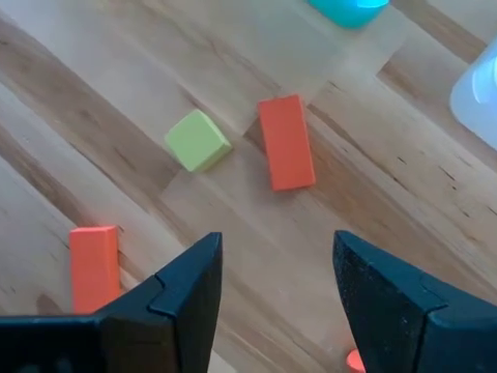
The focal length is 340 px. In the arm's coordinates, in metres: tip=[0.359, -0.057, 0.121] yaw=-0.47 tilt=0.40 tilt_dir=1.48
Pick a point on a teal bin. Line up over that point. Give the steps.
Teal bin: pixel (354, 16)
Spot straight below the gripper: (293, 216)
Error right in the image ≈ 0.039 m
Error up in the image ≈ 0.126 m
Image right, in the arm's axes = (cos(yaw), sin(yaw)) = (cos(-0.47), sin(-0.47)) = (0.892, -0.453)
Image up, in the arm's axes = (-sin(yaw), cos(yaw)) = (0.453, 0.892)
Move = error right * image right + error up * image up = 0.039 * (0.892, -0.453) + 0.126 * (0.453, 0.892) = (0.092, 0.095) m
Target = tip + move = (0.359, -0.057) + (0.092, 0.095) = (0.451, 0.038) m
Length of the move = sqrt(0.092^2 + 0.095^2) = 0.132 m
Lined up before the move (within 0.02 m)? 0.132 >= 0.02, so no
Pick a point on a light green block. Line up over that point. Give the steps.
Light green block: pixel (196, 140)
Spot straight below the gripper: (293, 216)
Error right in the image ≈ -0.060 m
Error up in the image ≈ 0.050 m
Image right, in the arm's axes = (cos(yaw), sin(yaw)) = (cos(-0.47), sin(-0.47)) = (0.892, -0.453)
Image up, in the arm's axes = (-sin(yaw), cos(yaw)) = (0.453, 0.892)
Move = error right * image right + error up * image up = -0.060 * (0.892, -0.453) + 0.050 * (0.453, 0.892) = (-0.031, 0.072) m
Target = tip + move = (0.359, -0.057) + (-0.031, 0.072) = (0.328, 0.015) m
Length of the move = sqrt((-0.031)^2 + 0.072^2) = 0.078 m
Lined up before the move (within 0.02 m)? 0.078 >= 0.02, so no
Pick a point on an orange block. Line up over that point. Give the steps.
Orange block: pixel (281, 110)
Spot straight below the gripper: (293, 216)
Error right in the image ≈ -0.007 m
Error up in the image ≈ 0.072 m
Image right, in the arm's axes = (cos(yaw), sin(yaw)) = (cos(-0.47), sin(-0.47)) = (0.892, -0.453)
Image up, in the arm's axes = (-sin(yaw), cos(yaw)) = (0.453, 0.892)
Move = error right * image right + error up * image up = -0.007 * (0.892, -0.453) + 0.072 * (0.453, 0.892) = (0.026, 0.067) m
Target = tip + move = (0.359, -0.057) + (0.026, 0.067) = (0.385, 0.010) m
Length of the move = sqrt(0.026^2 + 0.067^2) = 0.072 m
Lined up before the move (within 0.02 m)? 0.072 >= 0.02, so no
